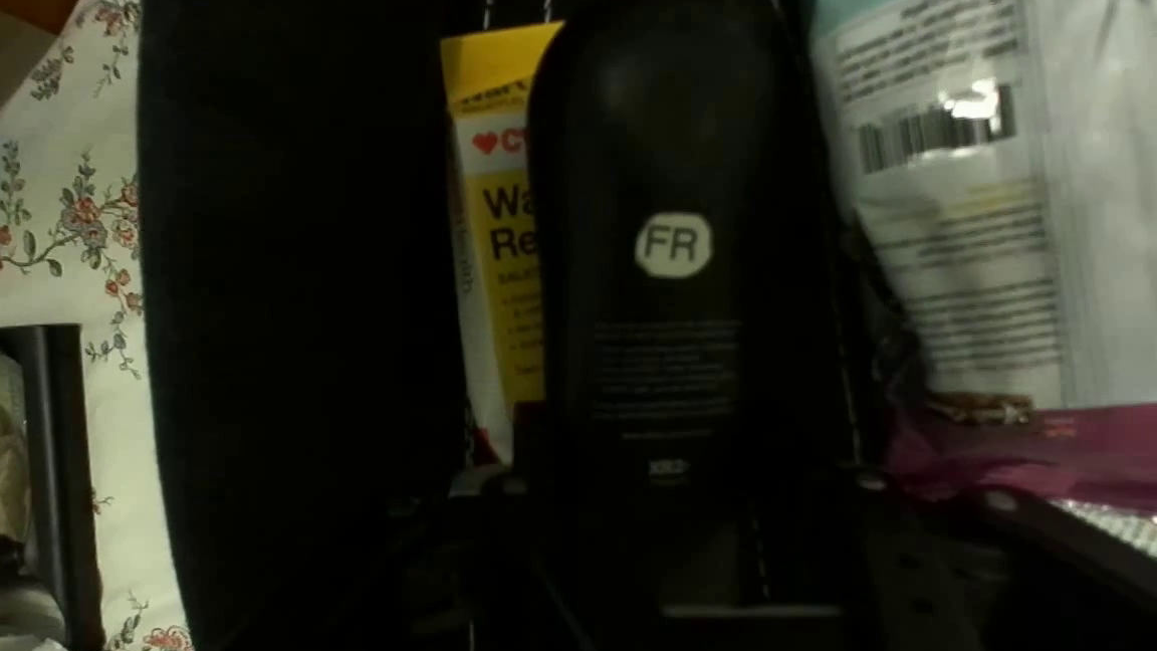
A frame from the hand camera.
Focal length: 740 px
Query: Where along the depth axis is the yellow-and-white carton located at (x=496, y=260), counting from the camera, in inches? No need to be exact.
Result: approx. 6 inches
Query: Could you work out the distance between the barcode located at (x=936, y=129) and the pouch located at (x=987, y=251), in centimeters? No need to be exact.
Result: approx. 2 centimeters
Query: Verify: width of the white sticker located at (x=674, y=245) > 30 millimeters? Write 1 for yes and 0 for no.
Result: 0
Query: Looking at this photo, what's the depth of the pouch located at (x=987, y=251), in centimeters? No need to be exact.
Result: approx. 13 centimeters
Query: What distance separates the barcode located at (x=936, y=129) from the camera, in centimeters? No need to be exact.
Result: approx. 12 centimeters
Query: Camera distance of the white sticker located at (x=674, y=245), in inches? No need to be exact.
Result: approx. 5 inches
